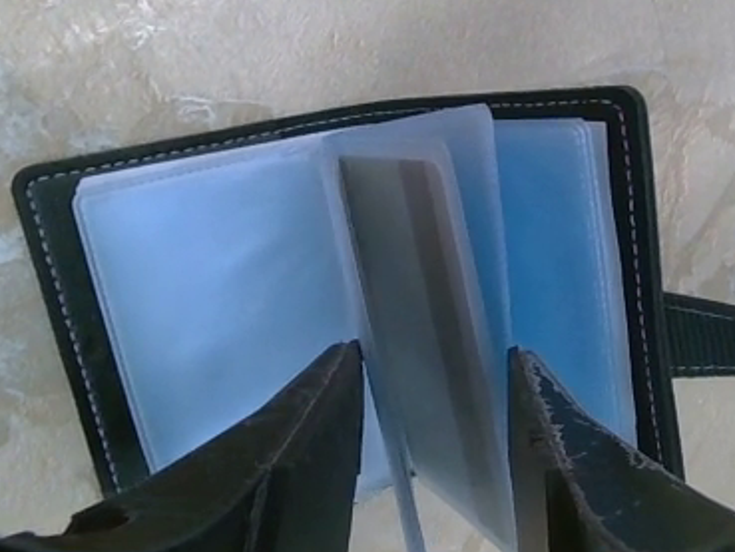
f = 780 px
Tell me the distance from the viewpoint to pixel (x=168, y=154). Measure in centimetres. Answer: around 18.0 centimetres
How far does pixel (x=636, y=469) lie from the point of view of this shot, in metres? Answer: around 0.085 metres
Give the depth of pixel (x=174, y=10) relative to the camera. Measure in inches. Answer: around 7.0 inches
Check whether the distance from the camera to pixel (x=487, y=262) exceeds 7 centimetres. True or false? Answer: true
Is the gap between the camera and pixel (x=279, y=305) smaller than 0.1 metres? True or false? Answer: false
